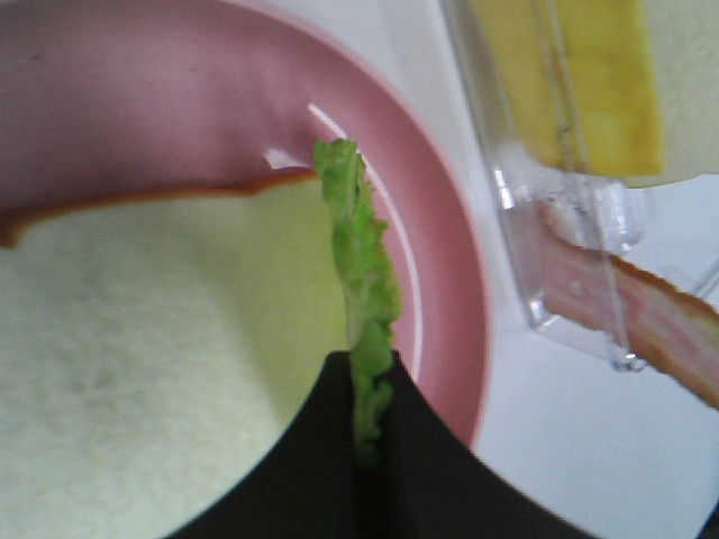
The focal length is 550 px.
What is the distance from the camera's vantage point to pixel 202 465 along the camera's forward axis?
0.153m

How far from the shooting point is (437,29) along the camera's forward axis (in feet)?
0.762

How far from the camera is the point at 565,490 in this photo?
1.023ft

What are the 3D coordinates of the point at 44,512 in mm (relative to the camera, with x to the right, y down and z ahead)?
(-74, 63, 132)

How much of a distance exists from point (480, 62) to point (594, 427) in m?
0.222

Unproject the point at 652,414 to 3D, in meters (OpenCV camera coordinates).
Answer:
(0.193, 0.112, 0.367)

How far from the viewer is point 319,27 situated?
0.649 feet

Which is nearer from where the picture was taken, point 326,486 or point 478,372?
point 326,486

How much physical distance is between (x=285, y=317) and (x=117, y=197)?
5.8cm

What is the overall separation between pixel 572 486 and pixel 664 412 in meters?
0.108

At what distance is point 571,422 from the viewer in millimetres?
311

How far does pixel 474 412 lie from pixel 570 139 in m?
0.110

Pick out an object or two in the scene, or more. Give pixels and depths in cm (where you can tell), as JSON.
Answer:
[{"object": "single lettuce leaf", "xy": [360, 271]}, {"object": "pink plate", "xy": [455, 326], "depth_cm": 21.5}]

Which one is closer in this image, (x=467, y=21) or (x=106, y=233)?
(x=106, y=233)

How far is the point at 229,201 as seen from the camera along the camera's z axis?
0.150 meters

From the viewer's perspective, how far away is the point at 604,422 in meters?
0.333

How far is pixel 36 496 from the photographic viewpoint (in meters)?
0.131

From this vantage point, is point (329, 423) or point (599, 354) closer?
point (329, 423)
